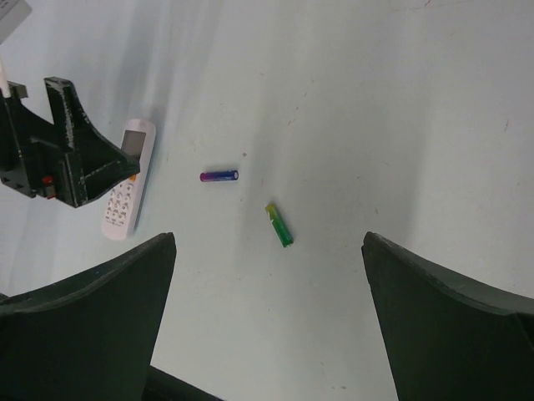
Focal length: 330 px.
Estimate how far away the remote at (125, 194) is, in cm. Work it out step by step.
Physical size ~ 14.5 cm
Opposite edges: (114, 240), (144, 120)
Apparent size = sqrt((144 - 114)**2 + (240 - 120)**2) = 124 px
Distance = focal length * physical size / apparent size = 330 * 14.5 / 124 = 38.6 cm
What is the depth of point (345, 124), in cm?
30.0
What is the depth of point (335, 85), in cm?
30.8
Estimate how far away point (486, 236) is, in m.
0.245
